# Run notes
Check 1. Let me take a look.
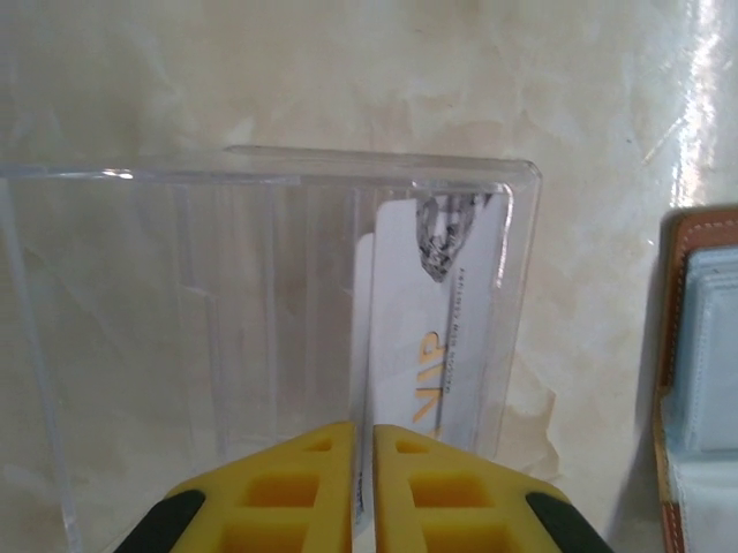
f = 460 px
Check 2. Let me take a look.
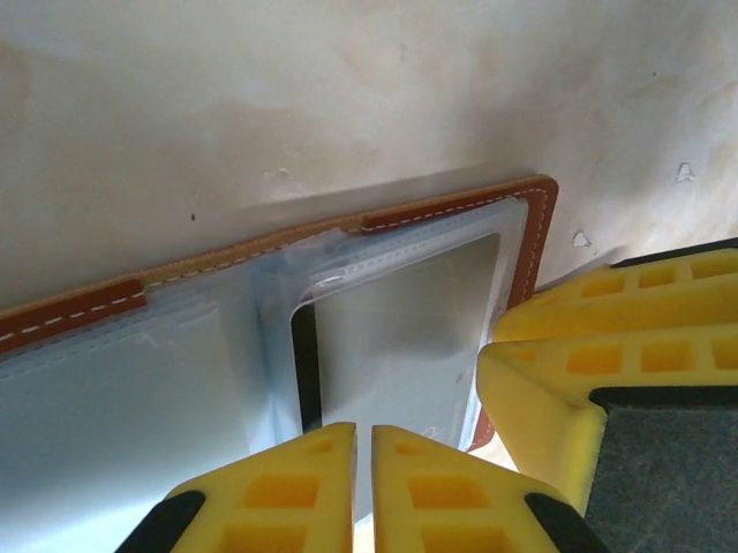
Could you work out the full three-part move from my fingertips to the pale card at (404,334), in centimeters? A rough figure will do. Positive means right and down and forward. [1, -2, 2]
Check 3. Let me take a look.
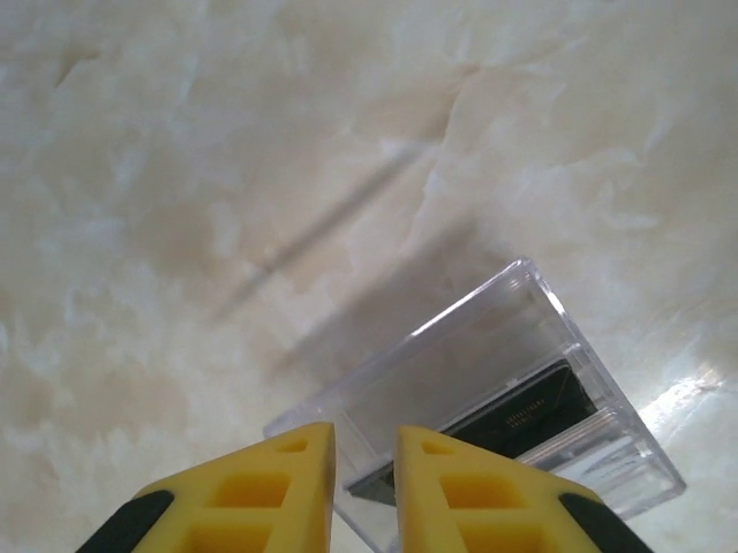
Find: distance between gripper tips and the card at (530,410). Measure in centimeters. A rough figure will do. 8
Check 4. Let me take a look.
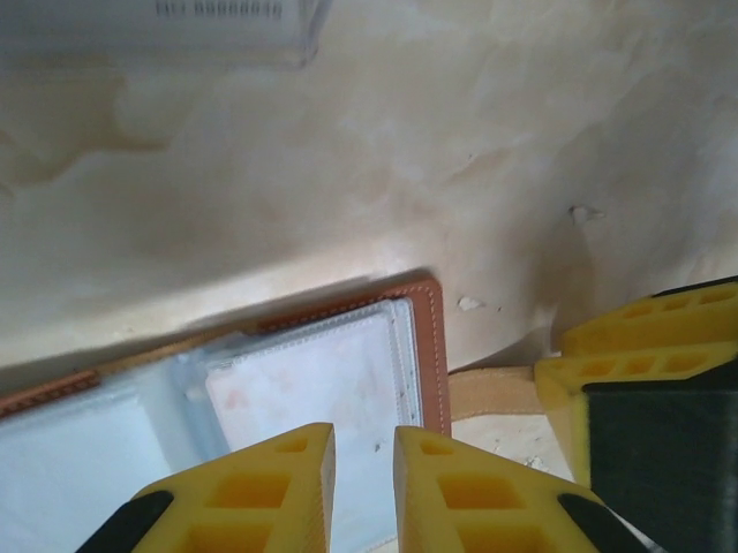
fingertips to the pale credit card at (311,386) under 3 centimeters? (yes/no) no
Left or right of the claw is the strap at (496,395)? right
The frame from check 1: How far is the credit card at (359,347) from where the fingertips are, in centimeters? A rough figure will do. 2
